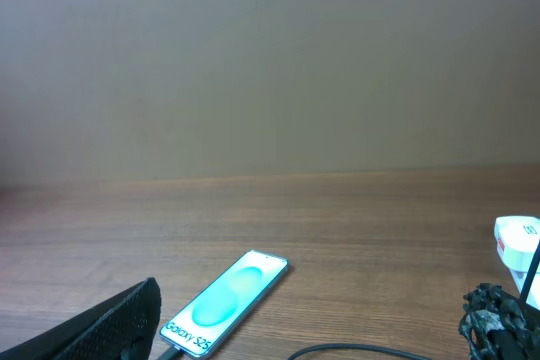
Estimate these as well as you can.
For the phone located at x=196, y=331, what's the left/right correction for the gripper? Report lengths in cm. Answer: left: 11.9 centimeters
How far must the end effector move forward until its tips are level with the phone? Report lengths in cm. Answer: 15.3 centimeters
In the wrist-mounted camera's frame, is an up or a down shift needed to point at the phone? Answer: down
